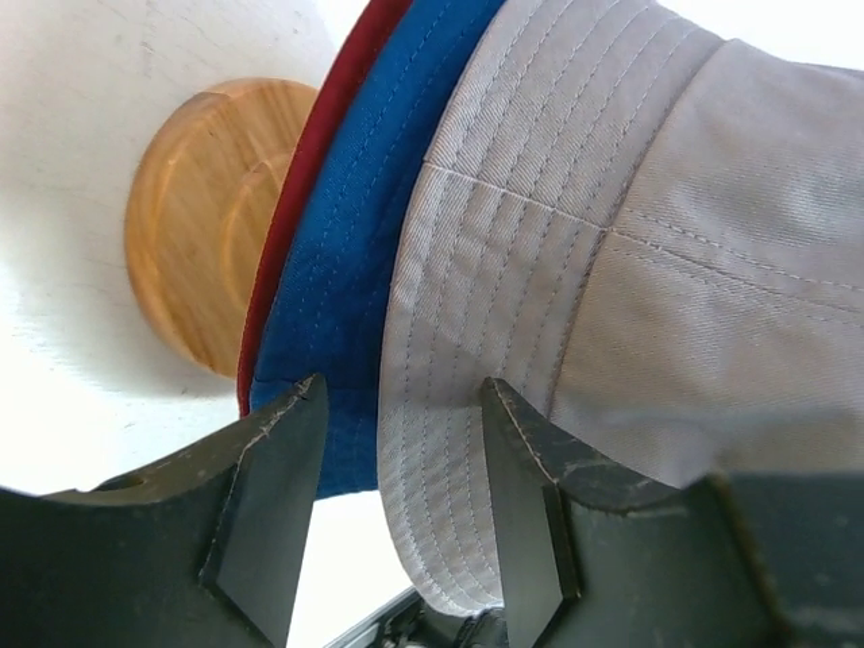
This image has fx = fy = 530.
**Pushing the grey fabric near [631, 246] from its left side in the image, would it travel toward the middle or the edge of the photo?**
the edge

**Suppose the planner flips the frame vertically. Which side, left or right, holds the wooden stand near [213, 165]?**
left

